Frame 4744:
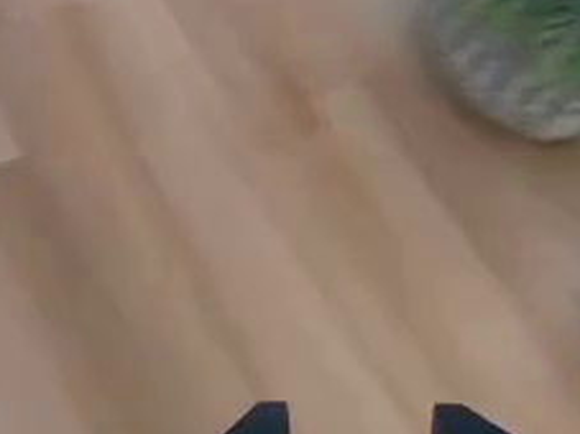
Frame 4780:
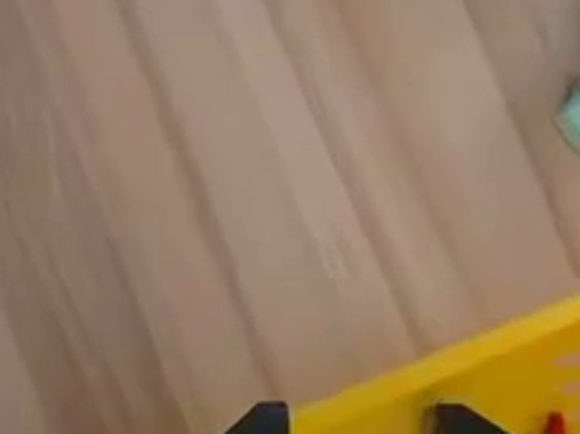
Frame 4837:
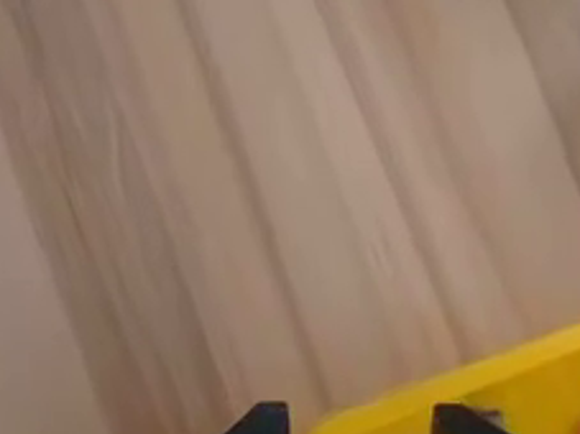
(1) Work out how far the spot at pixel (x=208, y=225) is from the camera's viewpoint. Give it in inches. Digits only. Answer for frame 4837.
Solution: 7.7
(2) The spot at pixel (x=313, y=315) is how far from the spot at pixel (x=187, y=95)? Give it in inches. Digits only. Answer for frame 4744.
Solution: 3.5
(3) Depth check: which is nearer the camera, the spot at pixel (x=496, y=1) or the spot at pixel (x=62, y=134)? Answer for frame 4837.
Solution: spot at pixel (x=62, y=134)
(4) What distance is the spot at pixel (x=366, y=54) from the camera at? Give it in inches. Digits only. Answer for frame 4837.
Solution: 8.7
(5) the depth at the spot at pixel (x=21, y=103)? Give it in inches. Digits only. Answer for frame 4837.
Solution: 7.4
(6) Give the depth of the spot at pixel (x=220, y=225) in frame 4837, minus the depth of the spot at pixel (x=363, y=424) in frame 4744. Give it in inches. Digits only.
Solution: -2.0
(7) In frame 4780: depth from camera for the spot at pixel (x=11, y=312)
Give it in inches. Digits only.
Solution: 7.0
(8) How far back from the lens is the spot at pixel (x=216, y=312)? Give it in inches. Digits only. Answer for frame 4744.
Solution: 10.1
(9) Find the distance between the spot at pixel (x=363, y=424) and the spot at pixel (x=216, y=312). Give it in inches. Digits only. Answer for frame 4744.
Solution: 2.2
